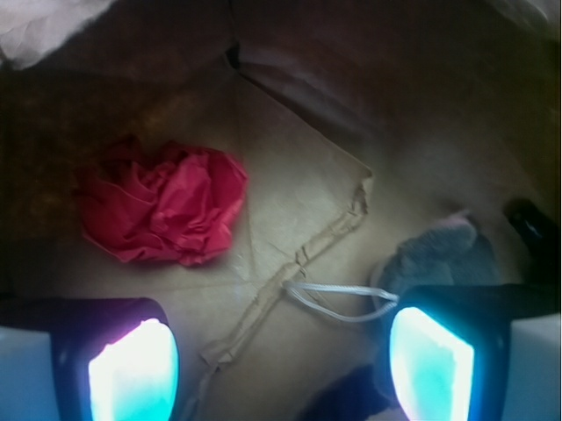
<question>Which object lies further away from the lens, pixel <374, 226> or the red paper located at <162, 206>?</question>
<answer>pixel <374, 226></answer>
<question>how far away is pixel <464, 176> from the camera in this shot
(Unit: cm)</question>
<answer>12.9 cm</answer>
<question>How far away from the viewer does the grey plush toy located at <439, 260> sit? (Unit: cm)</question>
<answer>9.2 cm</answer>
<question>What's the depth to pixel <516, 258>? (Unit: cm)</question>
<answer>12.9 cm</answer>
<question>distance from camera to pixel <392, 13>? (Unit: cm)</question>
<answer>9.4 cm</answer>
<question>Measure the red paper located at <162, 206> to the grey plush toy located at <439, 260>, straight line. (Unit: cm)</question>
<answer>9.3 cm</answer>
